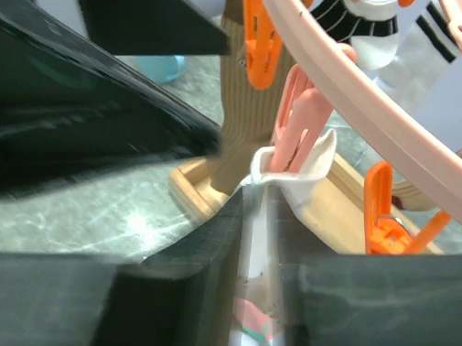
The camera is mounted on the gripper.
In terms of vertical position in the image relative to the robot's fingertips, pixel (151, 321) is further down.
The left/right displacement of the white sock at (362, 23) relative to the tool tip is 9.0 centimetres right.
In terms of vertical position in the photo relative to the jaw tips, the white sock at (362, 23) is further up.
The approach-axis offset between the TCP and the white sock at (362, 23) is 23.1 centimetres.
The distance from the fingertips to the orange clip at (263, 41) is 9.6 centimetres.
